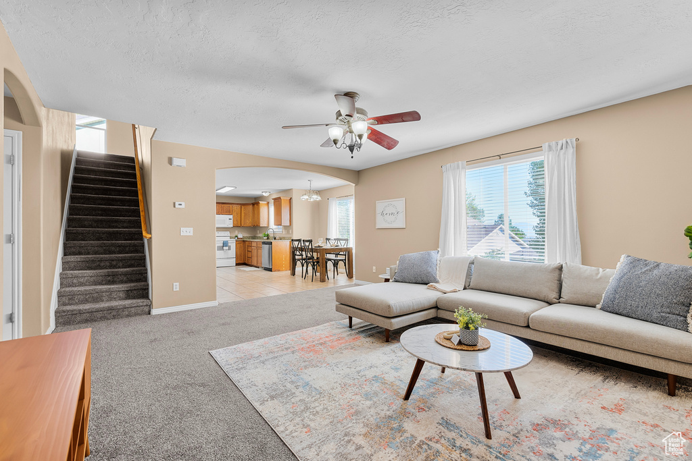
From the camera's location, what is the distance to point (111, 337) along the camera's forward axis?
3406mm

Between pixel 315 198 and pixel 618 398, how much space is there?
281 inches

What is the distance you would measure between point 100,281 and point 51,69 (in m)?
3.09

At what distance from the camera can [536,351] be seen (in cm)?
298

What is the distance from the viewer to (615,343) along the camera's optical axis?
233cm

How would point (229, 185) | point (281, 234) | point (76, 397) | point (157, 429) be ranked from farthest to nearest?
1. point (281, 234)
2. point (229, 185)
3. point (157, 429)
4. point (76, 397)

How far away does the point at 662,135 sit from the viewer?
119 inches

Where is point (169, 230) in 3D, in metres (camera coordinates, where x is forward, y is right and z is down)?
(4.55, -2.56, 0.00)

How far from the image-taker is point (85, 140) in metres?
7.56

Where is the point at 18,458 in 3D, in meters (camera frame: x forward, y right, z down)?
(0.62, -0.65, 0.45)

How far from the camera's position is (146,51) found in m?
2.31

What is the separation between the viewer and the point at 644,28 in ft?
6.92

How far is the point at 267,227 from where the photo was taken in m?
11.3

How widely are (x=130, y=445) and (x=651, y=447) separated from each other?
275 centimetres

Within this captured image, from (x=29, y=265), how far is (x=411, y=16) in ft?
12.7

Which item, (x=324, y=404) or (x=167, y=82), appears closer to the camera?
(x=324, y=404)

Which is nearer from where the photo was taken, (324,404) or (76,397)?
(76,397)

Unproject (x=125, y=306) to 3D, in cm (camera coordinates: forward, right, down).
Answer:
(425, -299, 103)

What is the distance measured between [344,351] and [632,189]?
3.35 m

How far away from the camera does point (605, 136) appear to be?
134 inches

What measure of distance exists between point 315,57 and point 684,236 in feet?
12.2

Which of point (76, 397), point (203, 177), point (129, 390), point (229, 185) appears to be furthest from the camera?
point (229, 185)

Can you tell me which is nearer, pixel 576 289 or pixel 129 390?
pixel 129 390
